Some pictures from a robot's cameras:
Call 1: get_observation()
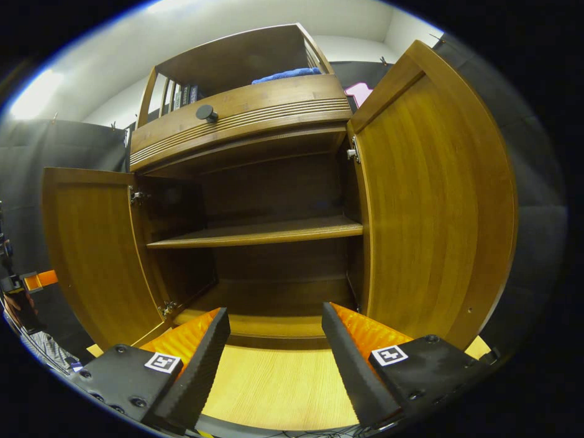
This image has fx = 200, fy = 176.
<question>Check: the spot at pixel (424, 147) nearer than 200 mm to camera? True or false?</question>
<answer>true</answer>
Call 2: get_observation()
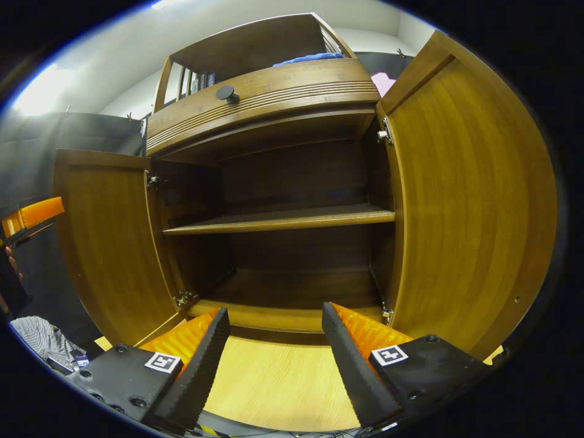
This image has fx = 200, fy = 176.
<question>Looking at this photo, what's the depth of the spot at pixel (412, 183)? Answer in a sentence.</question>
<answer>The camera is 238 mm from the spot at pixel (412, 183).</answer>
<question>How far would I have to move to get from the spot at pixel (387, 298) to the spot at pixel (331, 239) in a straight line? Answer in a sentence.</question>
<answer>That's roughly 350 mm.</answer>
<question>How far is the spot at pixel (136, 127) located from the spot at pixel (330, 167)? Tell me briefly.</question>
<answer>About 1284 mm, straight-line.</answer>
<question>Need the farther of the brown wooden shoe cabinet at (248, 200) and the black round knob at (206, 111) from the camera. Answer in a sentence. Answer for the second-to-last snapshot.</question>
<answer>The brown wooden shoe cabinet lies farther out.</answer>
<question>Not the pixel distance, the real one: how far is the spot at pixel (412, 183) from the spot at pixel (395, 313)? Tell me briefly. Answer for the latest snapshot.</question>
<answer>Roughly 260 mm in a straight line.</answer>
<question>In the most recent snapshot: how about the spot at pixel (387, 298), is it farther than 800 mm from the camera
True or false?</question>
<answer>false</answer>
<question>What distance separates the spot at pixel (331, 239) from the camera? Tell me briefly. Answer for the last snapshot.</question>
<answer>About 683 mm.</answer>
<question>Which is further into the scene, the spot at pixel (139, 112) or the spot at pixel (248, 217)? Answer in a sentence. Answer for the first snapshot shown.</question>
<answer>That would be the spot at pixel (248, 217).</answer>
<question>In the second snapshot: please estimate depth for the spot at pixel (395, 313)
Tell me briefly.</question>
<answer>About 294 mm.</answer>
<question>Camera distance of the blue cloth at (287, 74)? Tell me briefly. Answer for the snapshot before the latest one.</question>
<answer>Looks like 359 mm.</answer>
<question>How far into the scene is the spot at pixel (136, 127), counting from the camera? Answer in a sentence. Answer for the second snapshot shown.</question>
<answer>That's 883 mm.</answer>
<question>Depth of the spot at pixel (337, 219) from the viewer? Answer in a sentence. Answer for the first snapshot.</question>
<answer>The camera is 521 mm from the spot at pixel (337, 219).</answer>
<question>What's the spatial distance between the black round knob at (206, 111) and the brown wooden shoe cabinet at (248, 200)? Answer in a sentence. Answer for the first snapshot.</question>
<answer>It's about 416 mm.</answer>
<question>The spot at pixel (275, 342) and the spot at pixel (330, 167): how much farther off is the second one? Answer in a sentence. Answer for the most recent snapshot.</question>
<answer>The spot at pixel (330, 167) is farther by 181 mm.</answer>
